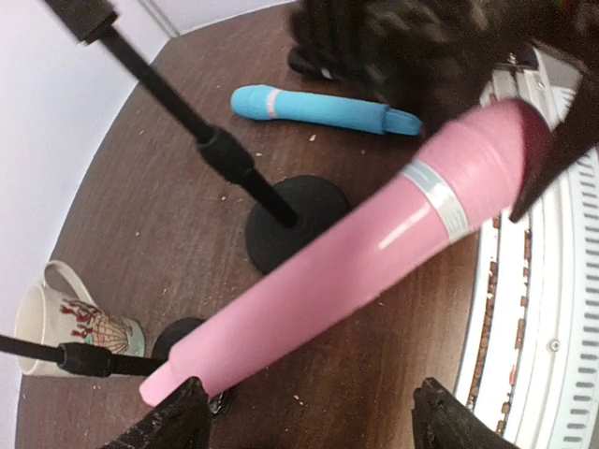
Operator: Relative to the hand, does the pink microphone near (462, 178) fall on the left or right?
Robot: To line up with the pink microphone near (462, 178), the gripper must shift right.
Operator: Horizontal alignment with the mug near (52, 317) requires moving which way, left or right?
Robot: For alignment with the mug near (52, 317), the direction of travel is left.
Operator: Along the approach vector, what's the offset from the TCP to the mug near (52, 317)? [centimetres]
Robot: For the fingertips to be even with the mug near (52, 317), the arm must advance 9.9 cm.
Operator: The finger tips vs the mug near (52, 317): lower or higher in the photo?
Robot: In the photo, the finger tips appear lower than the mug near (52, 317).
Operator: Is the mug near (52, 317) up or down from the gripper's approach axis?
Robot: To aim directly at the mug near (52, 317), the end effector must shift, in its own frame, down.
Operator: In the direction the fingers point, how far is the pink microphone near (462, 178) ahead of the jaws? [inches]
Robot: The gripper's remaining advance to be level with the pink microphone near (462, 178) is 1.6 in.
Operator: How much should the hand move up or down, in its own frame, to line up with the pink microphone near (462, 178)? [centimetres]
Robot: The TCP, moving up or down in the gripper's frame to center on the pink microphone near (462, 178), needs to go 6.2 cm up.
